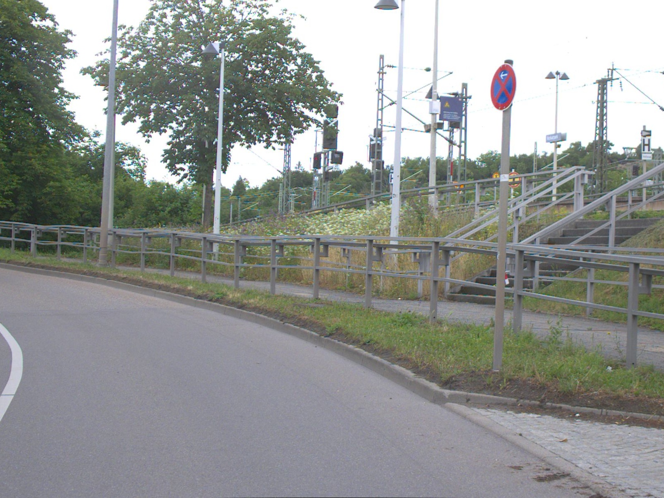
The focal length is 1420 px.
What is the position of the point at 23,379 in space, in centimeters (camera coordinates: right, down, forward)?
(-304, 128, 1397)

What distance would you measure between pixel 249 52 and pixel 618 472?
3308 cm

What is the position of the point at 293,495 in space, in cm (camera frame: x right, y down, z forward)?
(-23, 142, 825)

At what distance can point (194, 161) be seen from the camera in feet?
142

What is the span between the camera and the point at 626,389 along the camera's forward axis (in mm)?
11545

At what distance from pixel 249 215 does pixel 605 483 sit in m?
33.1

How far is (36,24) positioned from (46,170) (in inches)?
228

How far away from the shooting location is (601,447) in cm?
988

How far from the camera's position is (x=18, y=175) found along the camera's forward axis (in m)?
53.0

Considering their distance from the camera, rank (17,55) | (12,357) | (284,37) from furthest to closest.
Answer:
(17,55) > (284,37) > (12,357)

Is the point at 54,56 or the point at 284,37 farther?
the point at 54,56

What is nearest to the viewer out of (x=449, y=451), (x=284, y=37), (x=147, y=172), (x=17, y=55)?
(x=449, y=451)

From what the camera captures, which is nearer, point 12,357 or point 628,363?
point 628,363

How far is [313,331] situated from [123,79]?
1013 inches

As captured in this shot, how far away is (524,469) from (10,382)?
6368 mm

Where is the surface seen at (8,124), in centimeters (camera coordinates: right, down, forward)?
(-1212, -465, 5330)

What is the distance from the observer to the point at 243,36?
1726 inches

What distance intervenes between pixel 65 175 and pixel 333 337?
3882cm

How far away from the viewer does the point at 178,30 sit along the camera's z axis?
4158cm

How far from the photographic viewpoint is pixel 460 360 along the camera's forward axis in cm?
1381

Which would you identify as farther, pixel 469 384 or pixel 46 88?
pixel 46 88

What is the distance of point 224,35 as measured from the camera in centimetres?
4155

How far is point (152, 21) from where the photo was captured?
4257 centimetres
